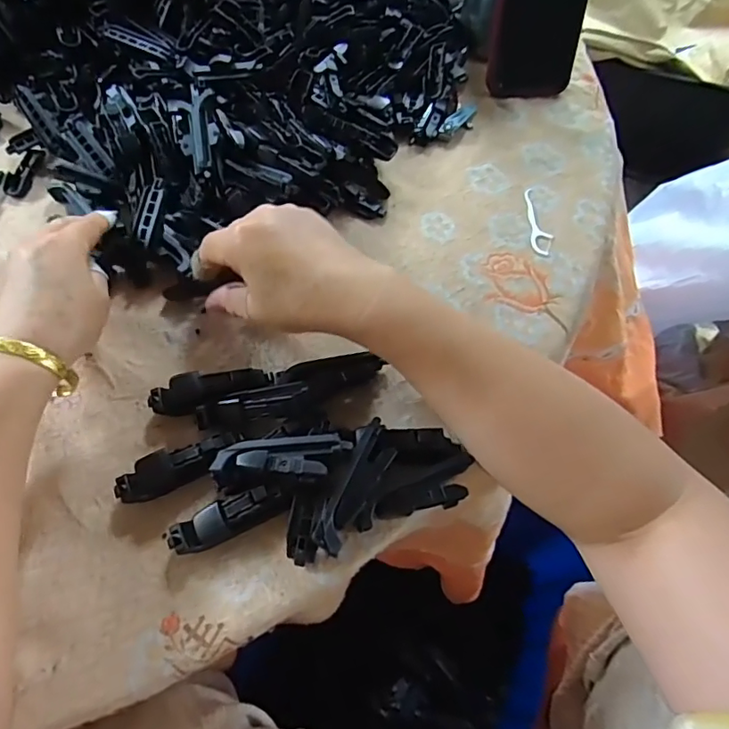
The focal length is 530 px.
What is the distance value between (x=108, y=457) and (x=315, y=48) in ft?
1.249

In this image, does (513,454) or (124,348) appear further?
(124,348)

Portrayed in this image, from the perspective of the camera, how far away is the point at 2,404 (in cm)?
24.8

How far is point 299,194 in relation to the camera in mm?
373

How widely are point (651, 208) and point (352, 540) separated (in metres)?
1.007

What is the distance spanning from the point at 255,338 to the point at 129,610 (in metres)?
0.171

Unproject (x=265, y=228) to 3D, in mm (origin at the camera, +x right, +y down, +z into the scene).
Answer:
(-56, -76, 287)

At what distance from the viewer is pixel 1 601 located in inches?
9.59

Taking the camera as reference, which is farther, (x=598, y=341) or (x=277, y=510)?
(x=598, y=341)

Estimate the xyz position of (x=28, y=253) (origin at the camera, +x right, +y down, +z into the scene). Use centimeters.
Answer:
(-19.5, -6.4, 28.7)

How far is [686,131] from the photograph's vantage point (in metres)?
1.164

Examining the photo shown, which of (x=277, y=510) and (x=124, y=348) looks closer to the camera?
(x=277, y=510)

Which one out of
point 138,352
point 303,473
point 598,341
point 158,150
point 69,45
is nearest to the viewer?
point 303,473

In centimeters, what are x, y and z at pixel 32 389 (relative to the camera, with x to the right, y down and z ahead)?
(-17.1, 1.3, 26.0)

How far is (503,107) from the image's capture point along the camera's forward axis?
49.4cm

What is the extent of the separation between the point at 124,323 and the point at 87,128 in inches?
7.20

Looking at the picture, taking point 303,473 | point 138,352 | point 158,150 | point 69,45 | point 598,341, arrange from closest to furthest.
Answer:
point 303,473, point 138,352, point 158,150, point 69,45, point 598,341

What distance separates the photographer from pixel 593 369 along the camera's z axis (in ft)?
2.206

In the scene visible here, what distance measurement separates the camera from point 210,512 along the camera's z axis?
286 millimetres

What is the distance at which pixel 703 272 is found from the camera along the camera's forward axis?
0.791 metres

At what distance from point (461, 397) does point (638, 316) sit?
0.520 m

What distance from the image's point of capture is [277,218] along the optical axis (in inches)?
11.48

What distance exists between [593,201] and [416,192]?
14.4 centimetres
